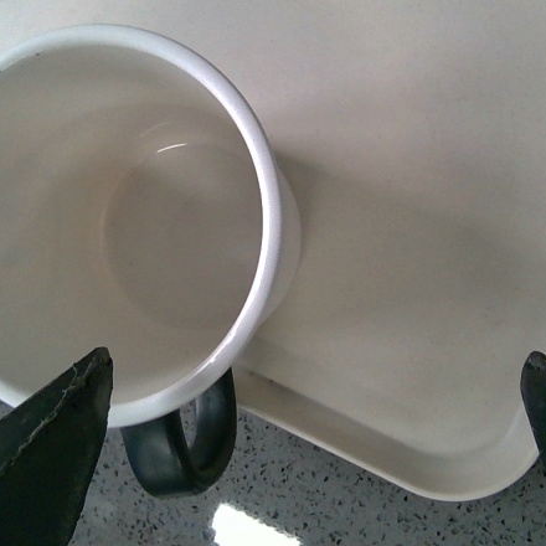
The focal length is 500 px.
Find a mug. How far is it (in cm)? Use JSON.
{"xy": [104, 201], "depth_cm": 19.6}
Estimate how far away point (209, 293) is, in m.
0.195
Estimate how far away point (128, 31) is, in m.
0.110
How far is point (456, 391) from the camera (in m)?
0.183
